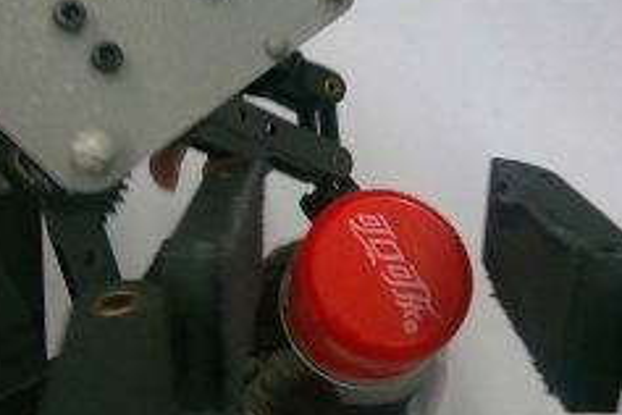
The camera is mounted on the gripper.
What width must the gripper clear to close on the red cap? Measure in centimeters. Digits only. 3.1
